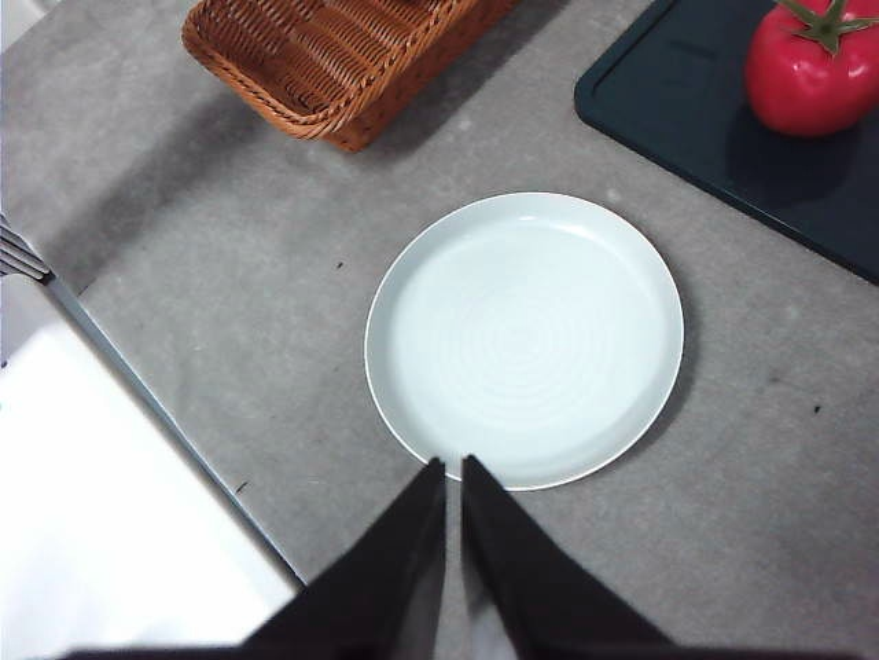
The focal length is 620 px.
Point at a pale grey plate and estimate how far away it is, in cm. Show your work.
Pixel: (522, 337)
Edges: (377, 289), (674, 386)
Size in the image = sqrt((674 - 377)**2 + (386 - 289)**2) = 312 px
Physical size ~ 18.5 cm
Depth = focal length * physical size / size in the image = 620 * 18.5 / 312 = 36.8 cm
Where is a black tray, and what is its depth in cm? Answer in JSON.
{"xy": [687, 96], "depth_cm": 40.3}
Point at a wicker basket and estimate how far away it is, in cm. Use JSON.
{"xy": [331, 57], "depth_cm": 49.4}
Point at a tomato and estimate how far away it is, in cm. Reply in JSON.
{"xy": [811, 68], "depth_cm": 32.0}
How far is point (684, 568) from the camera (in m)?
0.31
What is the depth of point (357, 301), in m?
0.41
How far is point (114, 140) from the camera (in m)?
0.54
